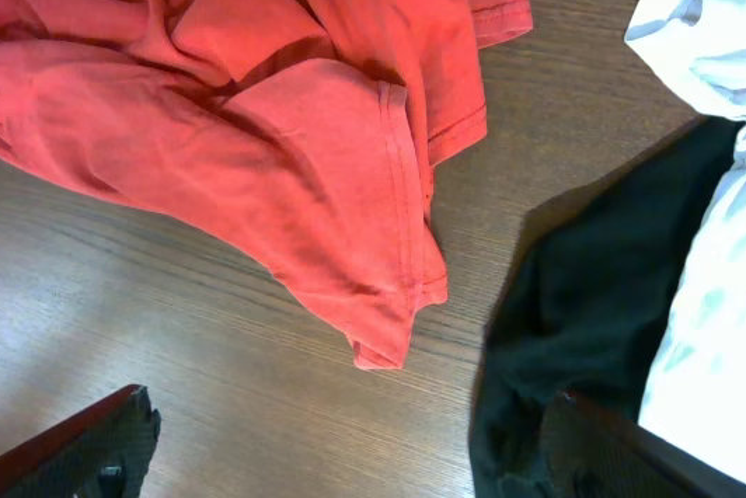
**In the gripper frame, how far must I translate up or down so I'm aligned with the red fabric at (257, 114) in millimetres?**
29 millimeters up

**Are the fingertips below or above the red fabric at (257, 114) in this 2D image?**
Below

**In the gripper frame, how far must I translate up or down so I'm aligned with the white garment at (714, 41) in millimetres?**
70 millimeters up

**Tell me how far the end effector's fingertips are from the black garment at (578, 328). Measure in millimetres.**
Approximately 196 millimeters

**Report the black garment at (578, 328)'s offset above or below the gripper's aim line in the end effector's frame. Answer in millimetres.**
72 millimeters down

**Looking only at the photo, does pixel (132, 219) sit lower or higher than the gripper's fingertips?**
Higher

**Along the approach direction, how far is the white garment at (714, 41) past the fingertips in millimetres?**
Approximately 168 millimeters

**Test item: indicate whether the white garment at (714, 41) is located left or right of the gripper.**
Right

